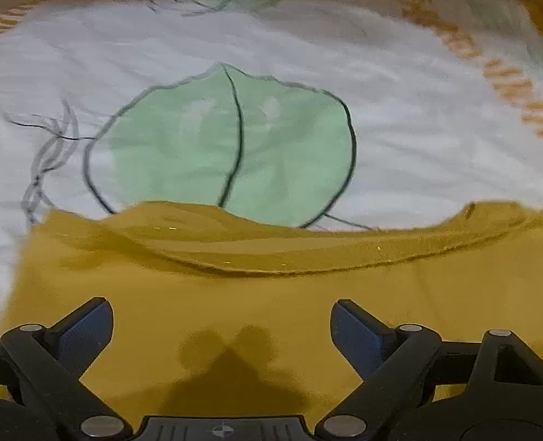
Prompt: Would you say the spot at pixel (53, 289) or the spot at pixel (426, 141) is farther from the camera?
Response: the spot at pixel (426, 141)

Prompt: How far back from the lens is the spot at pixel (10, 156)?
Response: 289 mm

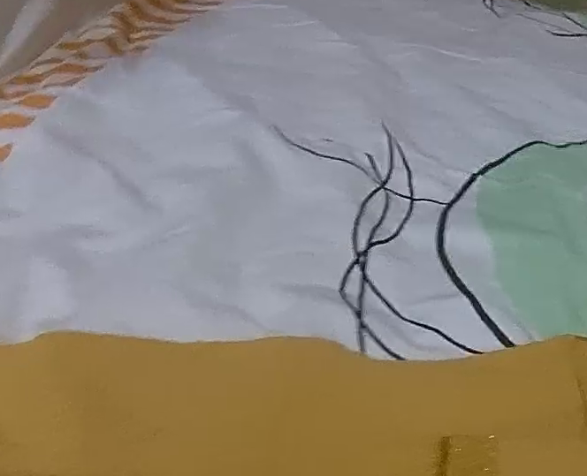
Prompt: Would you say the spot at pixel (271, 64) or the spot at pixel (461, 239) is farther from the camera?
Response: the spot at pixel (271, 64)

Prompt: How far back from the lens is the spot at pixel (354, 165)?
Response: 349 mm

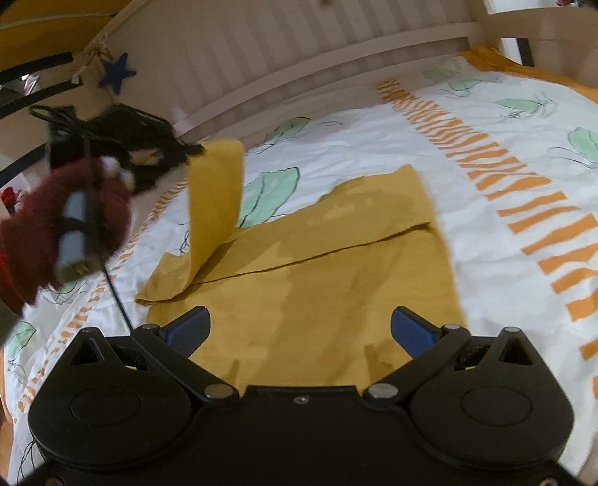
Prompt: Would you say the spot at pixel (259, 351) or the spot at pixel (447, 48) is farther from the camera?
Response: the spot at pixel (447, 48)

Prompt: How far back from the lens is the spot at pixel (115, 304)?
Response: 441 mm

